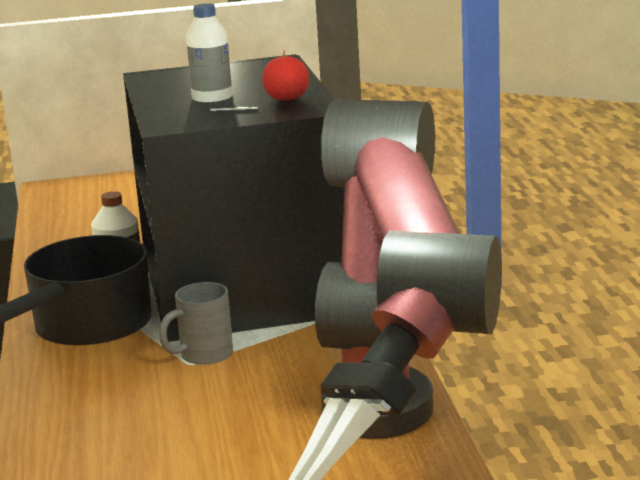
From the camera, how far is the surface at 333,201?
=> 1.9 m
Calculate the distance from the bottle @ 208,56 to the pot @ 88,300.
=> 0.4 m
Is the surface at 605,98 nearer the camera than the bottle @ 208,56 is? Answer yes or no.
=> no
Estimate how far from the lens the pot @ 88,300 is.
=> 1.9 m
